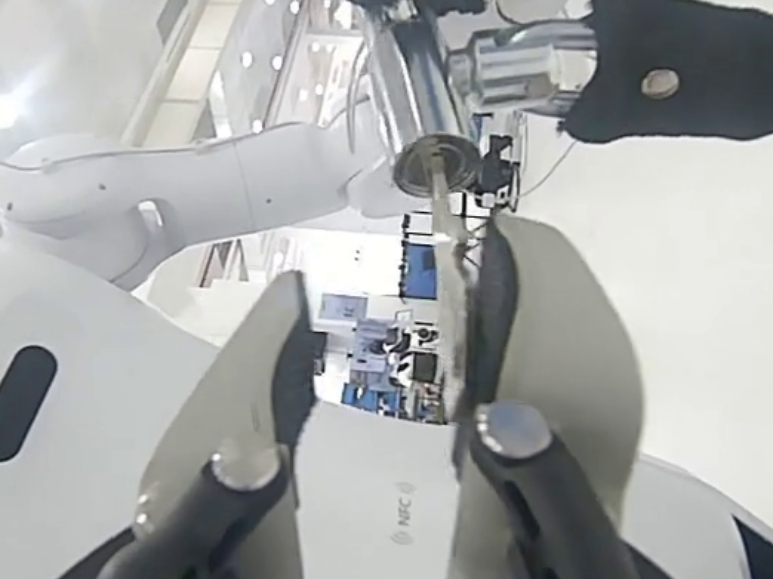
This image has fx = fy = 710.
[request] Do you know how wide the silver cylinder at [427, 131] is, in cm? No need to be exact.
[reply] Approximately 2 cm.
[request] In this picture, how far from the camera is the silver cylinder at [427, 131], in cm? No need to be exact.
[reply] The depth is 15 cm.
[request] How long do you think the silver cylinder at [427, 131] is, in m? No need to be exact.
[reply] close to 0.04 m
